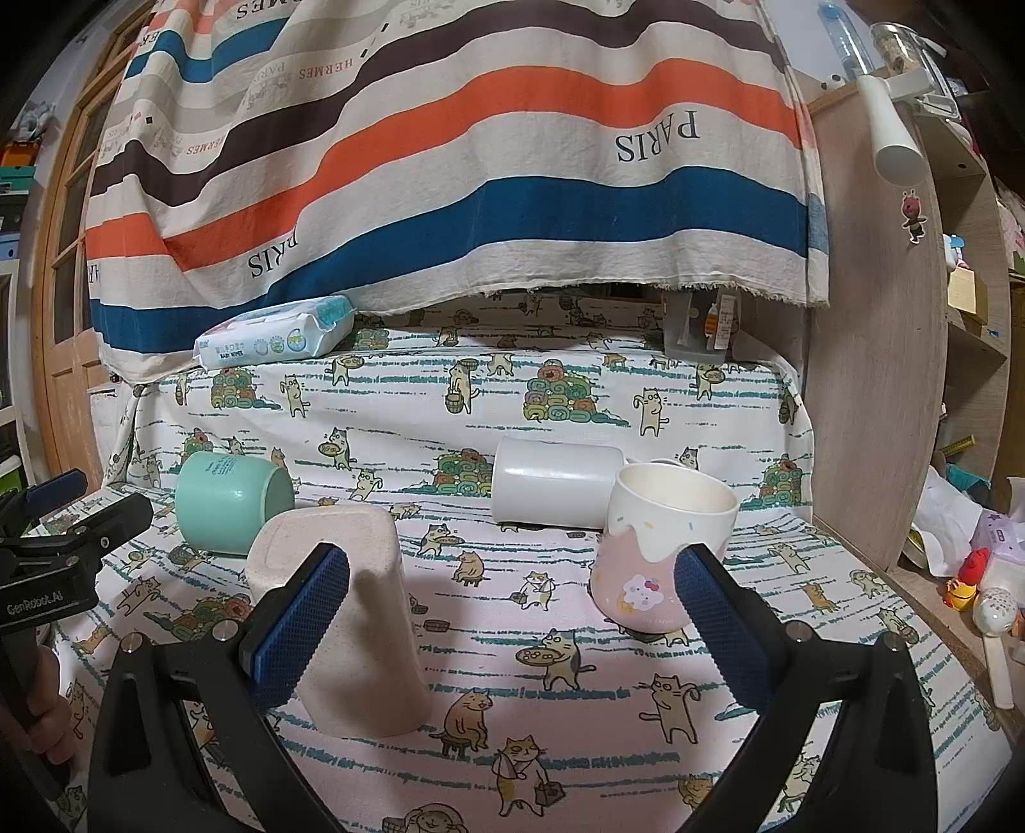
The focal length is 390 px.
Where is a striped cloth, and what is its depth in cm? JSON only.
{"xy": [410, 154], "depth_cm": 35.1}
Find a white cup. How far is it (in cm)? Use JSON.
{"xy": [549, 484], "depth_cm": 32.8}
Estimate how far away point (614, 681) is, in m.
0.184
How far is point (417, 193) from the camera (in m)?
0.369
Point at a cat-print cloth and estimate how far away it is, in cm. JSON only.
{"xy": [621, 727], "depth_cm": 15.3}
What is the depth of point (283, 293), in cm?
46.7
